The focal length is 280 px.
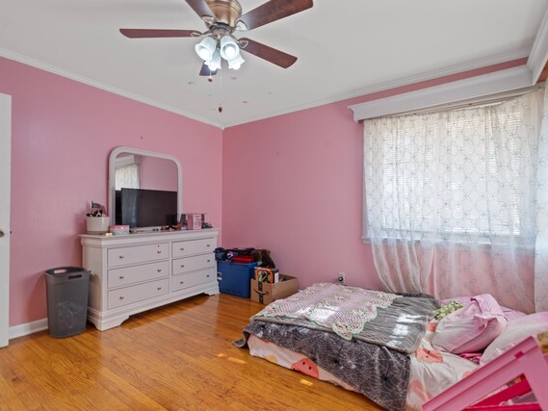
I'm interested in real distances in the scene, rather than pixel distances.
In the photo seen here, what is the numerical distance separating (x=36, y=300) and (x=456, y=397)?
3.34 m

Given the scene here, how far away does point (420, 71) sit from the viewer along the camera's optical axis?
2824 millimetres

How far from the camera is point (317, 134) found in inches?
142

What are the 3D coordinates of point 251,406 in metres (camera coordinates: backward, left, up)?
(-1.65, 0.13, -1.21)

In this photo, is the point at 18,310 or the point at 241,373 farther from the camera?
the point at 18,310

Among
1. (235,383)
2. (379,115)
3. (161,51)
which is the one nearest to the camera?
(235,383)

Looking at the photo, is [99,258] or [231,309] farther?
[231,309]

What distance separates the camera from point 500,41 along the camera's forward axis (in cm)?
233

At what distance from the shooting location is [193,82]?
303 centimetres

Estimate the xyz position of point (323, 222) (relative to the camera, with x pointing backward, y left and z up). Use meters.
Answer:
(-3.57, -0.63, -0.22)

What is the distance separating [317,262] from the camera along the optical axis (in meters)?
3.60

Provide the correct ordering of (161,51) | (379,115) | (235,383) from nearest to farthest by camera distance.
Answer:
1. (235,383)
2. (161,51)
3. (379,115)

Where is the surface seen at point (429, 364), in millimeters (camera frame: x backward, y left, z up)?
(-1689, -941, -966)

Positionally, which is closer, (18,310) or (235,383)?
(235,383)

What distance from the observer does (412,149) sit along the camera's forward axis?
291 cm

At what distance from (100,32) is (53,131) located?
1.18 m

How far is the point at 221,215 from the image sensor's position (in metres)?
4.58

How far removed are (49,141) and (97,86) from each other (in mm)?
815

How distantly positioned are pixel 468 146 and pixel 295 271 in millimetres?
2426

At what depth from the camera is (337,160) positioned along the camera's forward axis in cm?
345

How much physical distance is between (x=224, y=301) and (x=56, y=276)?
1.82 m

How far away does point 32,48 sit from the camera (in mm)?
2393

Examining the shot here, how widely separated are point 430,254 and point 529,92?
1.63m
